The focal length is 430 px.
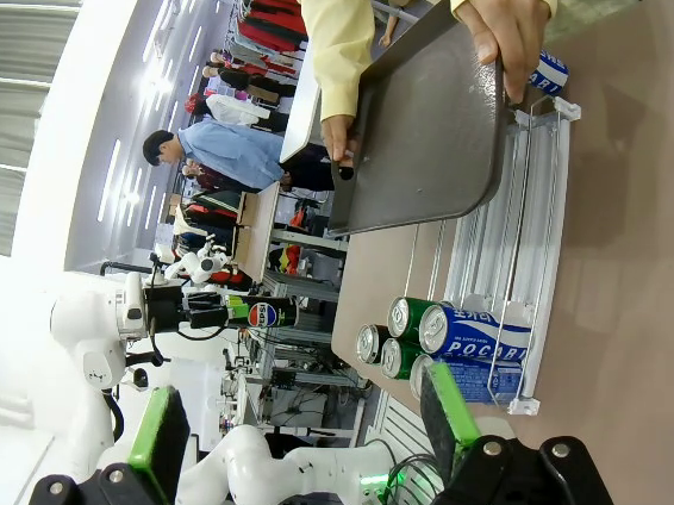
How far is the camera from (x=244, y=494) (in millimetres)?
792

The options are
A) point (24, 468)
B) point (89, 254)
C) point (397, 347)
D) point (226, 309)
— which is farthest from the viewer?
point (89, 254)

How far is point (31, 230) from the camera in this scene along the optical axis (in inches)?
123.09

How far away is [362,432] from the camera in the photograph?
2774mm

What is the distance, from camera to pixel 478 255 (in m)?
0.614

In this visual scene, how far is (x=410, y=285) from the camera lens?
0.806 m

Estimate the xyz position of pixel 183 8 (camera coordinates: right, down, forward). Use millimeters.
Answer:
(-1786, -2873, 4338)

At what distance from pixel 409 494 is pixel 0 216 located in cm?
389.8

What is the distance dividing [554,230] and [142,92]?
15.066ft

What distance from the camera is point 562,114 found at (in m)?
0.476

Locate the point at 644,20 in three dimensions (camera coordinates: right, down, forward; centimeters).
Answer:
(36.4, -27.7, 36.7)

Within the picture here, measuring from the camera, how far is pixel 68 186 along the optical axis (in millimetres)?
3237

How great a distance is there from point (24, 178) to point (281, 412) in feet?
9.920

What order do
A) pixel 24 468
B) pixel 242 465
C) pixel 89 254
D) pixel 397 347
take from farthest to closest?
pixel 89 254 → pixel 24 468 → pixel 242 465 → pixel 397 347

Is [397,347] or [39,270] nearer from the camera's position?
[397,347]

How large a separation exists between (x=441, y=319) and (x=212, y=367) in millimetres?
2867

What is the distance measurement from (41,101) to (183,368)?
267.2 cm

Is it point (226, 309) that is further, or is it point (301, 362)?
point (301, 362)

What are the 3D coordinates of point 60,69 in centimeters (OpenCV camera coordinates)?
(-246.5, -165.3, 308.9)

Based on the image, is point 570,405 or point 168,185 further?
point 168,185

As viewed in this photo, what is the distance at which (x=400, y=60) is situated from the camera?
1.954 feet

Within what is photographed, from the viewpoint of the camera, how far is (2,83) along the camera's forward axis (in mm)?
2878

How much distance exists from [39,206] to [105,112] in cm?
103.5
